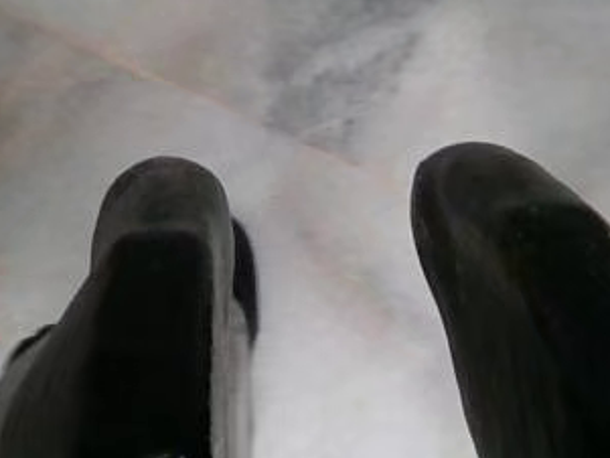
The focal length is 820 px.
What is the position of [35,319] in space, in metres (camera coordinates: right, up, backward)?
(-0.212, -0.070, -0.621)

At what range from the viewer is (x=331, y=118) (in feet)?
2.07

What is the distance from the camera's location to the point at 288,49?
0.62m

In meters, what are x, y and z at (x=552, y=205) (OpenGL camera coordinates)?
(0.023, 0.002, -0.079)

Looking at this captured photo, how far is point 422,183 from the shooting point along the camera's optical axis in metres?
0.10

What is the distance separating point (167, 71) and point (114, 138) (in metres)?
0.07

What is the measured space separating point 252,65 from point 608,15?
11.21 inches

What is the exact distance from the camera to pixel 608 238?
2.95 inches

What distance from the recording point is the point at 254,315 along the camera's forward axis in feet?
2.09

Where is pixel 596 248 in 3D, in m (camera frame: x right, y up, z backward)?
(0.025, -0.002, -0.073)

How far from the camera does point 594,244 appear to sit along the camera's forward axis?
0.07 metres

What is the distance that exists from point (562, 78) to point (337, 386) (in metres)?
0.30

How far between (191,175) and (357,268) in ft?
1.80

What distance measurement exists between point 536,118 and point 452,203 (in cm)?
58.9

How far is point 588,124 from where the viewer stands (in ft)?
2.14

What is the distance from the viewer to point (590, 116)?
0.65 m

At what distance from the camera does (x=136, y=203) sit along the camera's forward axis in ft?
0.28

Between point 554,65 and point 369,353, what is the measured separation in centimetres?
26.9
